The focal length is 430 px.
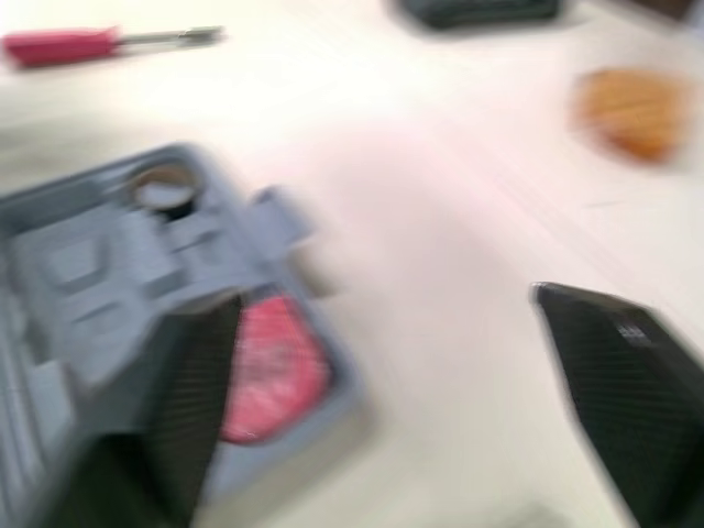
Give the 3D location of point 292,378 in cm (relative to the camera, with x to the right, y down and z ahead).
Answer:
(-2.6, 4.6, 17.3)

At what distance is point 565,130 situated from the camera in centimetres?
34.5

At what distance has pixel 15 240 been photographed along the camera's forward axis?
225 mm

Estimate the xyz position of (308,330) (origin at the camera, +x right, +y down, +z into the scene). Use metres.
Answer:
(-0.021, 0.029, 0.190)

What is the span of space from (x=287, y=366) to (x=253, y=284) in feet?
0.177

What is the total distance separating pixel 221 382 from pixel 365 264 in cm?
15.9

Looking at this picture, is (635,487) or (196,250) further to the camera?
(196,250)

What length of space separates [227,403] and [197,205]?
0.186 meters

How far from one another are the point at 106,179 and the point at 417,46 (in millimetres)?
321

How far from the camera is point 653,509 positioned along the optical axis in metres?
0.066

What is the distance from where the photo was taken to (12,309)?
0.195 m

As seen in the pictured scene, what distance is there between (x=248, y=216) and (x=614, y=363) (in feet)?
0.633

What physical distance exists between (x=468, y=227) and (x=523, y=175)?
0.074m

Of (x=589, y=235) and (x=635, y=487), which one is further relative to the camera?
(x=589, y=235)

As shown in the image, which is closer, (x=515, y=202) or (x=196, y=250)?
(x=196, y=250)

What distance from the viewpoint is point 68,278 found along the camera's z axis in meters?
0.211

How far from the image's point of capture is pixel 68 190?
0.790ft

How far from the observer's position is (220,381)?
82mm

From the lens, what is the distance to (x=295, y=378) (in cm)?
17.3

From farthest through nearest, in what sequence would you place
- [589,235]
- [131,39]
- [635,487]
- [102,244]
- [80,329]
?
[131,39] → [589,235] → [102,244] → [80,329] → [635,487]

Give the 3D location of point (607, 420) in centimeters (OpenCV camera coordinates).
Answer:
(4.4, 2.7, 7.5)

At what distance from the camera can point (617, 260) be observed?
0.255 metres

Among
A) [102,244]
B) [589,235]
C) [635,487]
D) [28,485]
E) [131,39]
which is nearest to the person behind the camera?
[635,487]
